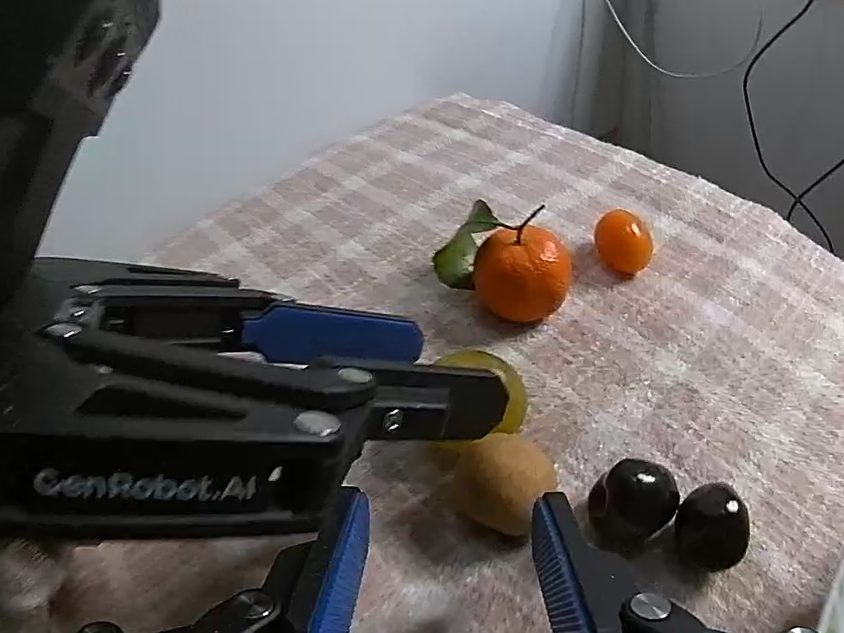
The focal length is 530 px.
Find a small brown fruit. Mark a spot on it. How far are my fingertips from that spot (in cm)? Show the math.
Where the fingertips would meet: at (449, 516), depth ≈ 12.9 cm
Small brown fruit: at (500, 477), depth ≈ 14.1 cm
Forward = object depth − fingertip depth = 14.1 − 12.9 = 1.2 cm
Right of the fingertips ≈ 1.4 cm
Down from the fingertips ≈ -0.8 cm
Total distance = √(forward² + right² + down²) = √(1.2² + 1.4² + (-0.8)²) = 2.0 cm
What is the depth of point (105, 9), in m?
0.063
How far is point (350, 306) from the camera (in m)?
0.219
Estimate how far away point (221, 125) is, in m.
0.288
